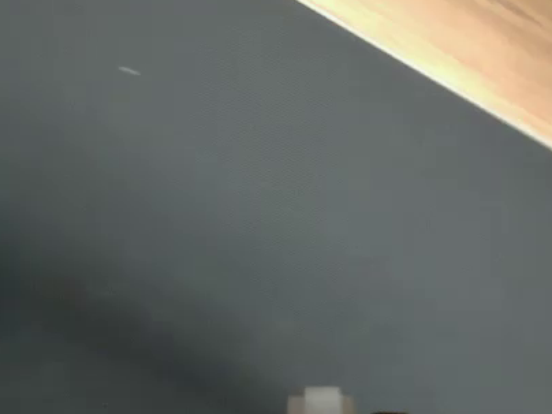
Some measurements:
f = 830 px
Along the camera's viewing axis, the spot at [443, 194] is 24cm out.
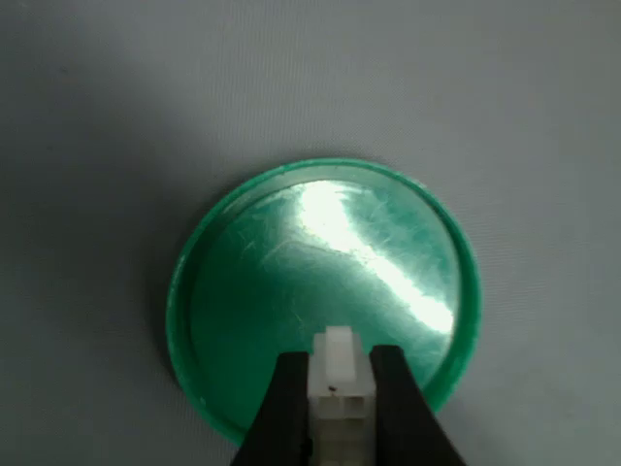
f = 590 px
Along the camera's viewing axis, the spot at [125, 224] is 15cm out.
